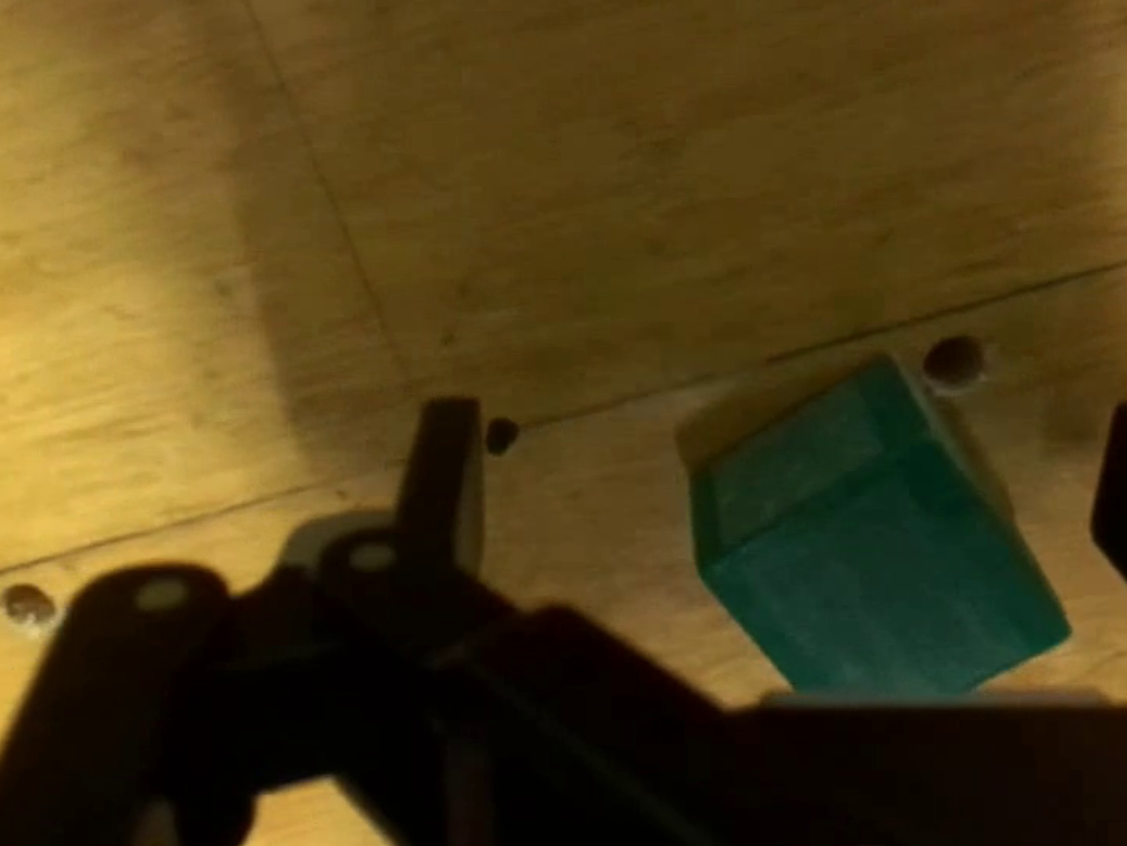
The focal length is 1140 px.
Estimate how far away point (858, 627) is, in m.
0.15
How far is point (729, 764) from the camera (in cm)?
7.7
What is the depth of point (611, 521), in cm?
17.6
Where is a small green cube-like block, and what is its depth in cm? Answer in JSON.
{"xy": [866, 565], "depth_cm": 14.3}
